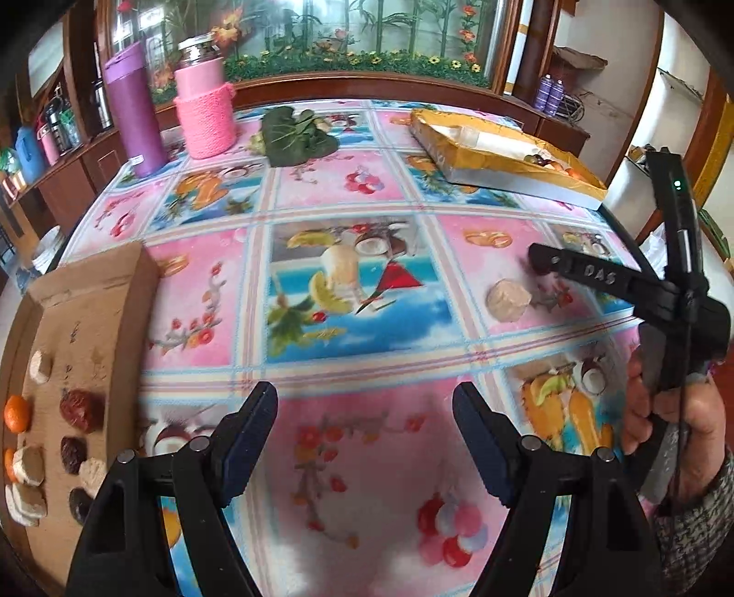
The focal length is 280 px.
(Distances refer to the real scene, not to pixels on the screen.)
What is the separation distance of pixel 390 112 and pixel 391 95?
793 millimetres

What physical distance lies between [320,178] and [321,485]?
27.4 cm

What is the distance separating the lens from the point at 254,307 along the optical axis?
0.585ft

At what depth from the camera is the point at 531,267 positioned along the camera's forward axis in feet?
0.724

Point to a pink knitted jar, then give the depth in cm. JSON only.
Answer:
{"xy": [204, 105], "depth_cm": 24.7}

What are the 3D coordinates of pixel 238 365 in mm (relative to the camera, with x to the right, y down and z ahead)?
(-76, 34, 154)

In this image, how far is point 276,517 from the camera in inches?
4.24

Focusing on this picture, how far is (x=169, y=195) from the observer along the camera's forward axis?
0.844 ft

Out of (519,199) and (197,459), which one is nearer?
(197,459)

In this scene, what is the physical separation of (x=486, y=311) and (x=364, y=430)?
0.118m

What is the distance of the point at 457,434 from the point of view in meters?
0.139

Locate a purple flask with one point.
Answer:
(133,110)

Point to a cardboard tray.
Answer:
[114, 294]

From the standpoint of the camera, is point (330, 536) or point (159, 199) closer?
point (330, 536)

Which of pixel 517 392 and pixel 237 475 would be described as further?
pixel 517 392

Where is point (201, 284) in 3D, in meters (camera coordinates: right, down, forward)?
(-0.124, -0.019, 0.186)

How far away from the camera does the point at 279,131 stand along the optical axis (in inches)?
10.55

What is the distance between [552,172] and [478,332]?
253mm

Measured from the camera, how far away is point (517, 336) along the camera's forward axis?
0.179 metres

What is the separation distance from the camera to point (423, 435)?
0.455ft
